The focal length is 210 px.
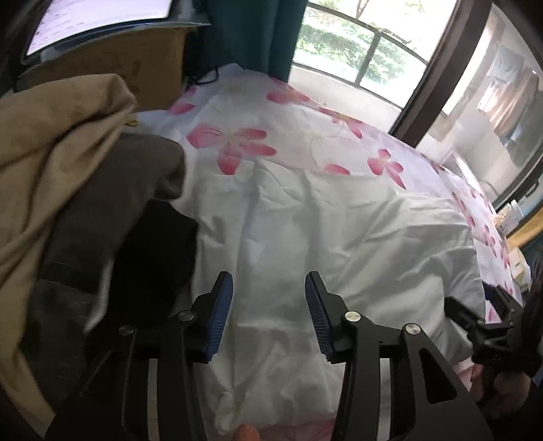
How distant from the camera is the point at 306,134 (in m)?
0.291

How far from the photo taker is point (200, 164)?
20.2 cm

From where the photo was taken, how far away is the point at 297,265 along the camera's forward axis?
0.474 ft

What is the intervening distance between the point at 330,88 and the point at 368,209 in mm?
1811

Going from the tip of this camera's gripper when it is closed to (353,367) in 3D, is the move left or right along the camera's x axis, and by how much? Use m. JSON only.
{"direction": "right", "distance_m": 0.027}

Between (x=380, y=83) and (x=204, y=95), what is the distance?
79.67 inches

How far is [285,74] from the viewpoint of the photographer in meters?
0.325

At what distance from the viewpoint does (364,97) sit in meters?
1.498

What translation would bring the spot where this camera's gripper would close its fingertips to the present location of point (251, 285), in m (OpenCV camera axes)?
(-0.011, 0.007, 0.004)

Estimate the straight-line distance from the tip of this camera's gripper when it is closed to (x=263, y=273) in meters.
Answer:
0.009

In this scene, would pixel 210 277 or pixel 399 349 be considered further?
pixel 210 277

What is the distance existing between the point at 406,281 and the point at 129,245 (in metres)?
0.187

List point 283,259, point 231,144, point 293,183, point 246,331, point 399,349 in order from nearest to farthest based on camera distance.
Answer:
point 399,349
point 246,331
point 283,259
point 293,183
point 231,144

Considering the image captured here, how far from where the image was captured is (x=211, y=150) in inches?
8.53

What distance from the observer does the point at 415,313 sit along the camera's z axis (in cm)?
11.5

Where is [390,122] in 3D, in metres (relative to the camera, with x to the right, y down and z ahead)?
(1.185, -0.983, 1.630)

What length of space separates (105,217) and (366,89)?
2.156 meters

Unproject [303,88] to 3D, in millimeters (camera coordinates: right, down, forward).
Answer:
(295, -1154, 1517)

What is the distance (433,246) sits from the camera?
0.144 metres

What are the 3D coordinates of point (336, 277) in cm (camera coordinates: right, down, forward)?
(4.7, 3.8, 13.6)

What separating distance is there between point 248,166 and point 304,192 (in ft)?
0.240

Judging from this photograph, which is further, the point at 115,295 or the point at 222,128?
the point at 222,128

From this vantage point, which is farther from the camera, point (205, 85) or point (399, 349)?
point (205, 85)

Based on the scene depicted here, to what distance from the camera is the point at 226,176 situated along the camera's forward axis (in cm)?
20.0

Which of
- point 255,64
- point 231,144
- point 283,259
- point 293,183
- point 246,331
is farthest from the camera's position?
point 255,64

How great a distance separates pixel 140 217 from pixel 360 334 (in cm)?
11.8

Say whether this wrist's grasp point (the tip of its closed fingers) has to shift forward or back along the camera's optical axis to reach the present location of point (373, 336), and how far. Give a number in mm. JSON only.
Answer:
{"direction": "back", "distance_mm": 67}
